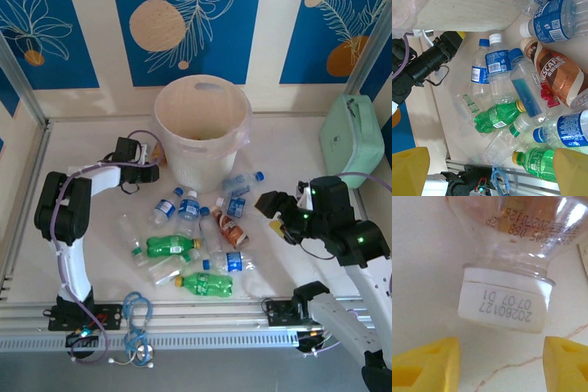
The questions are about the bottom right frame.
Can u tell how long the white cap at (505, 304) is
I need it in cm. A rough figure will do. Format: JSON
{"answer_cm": 3}
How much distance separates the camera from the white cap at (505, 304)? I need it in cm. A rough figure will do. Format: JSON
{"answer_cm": 7}
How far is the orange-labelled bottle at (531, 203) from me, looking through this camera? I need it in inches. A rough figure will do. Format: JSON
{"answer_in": 3}
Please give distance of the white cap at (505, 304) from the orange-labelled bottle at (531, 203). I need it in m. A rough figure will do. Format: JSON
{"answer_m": 0.03}
